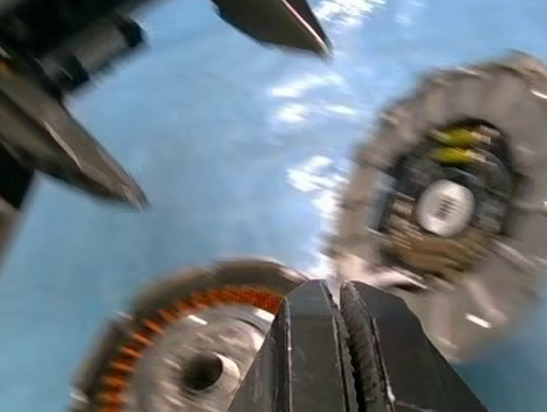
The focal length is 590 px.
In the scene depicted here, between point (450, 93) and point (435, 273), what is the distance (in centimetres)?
5.7

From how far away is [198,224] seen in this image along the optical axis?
295 mm

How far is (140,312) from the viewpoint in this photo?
0.212 meters

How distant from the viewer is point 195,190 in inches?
12.40

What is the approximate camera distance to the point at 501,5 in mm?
366

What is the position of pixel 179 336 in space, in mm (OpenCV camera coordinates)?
(-32, 45, 201)

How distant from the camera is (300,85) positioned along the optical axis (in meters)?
0.360

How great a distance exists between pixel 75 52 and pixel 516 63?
144mm

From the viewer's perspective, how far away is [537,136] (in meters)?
0.154

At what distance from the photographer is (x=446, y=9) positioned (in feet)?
1.245

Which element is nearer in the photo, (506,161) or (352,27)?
(506,161)

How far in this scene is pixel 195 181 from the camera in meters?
0.320

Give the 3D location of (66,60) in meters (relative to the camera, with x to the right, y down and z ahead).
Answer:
(-0.072, -0.050, 0.205)

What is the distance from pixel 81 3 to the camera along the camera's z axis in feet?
0.667

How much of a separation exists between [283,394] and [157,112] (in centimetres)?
33.3

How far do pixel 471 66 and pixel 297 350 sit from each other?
0.131 metres

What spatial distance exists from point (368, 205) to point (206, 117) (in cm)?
19.0

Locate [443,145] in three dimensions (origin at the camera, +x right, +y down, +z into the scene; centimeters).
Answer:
(5.2, -1.8, 18.0)

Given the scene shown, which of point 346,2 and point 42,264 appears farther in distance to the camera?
point 346,2

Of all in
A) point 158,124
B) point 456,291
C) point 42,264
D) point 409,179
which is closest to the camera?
point 456,291

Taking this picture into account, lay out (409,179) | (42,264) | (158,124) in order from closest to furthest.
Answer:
1. (409,179)
2. (42,264)
3. (158,124)

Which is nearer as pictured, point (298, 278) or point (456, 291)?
point (456, 291)
